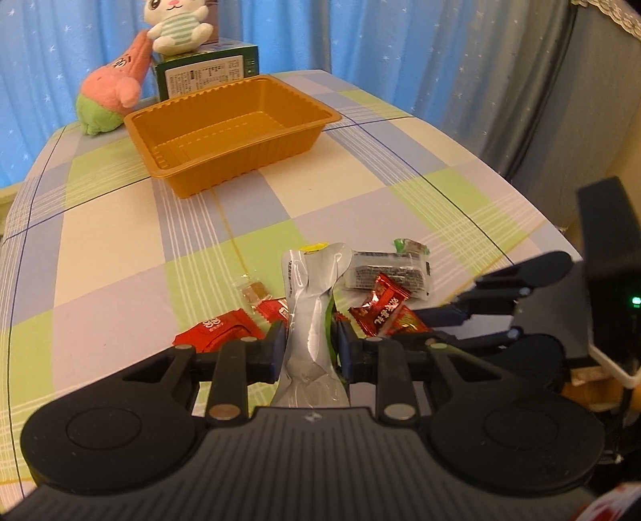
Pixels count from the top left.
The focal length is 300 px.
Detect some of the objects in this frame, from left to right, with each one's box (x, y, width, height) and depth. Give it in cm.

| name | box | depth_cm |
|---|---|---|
| pink plush toy | [76, 30, 77, 105] | 41.9 |
| orange plastic tray | [125, 75, 216, 123] | 43.2 |
| white plush toy | [144, 0, 70, 56] | 39.1 |
| green cardboard box | [151, 38, 108, 63] | 46.5 |
| red candy wrapper | [173, 309, 91, 44] | 21.0 |
| clear snack packet | [233, 274, 40, 35] | 25.9 |
| red candy wrapper | [256, 298, 32, 27] | 22.0 |
| clear snack packet | [344, 252, 87, 46] | 27.2 |
| red candy wrapper | [349, 273, 62, 63] | 24.7 |
| red candy wrapper | [387, 305, 46, 30] | 23.9 |

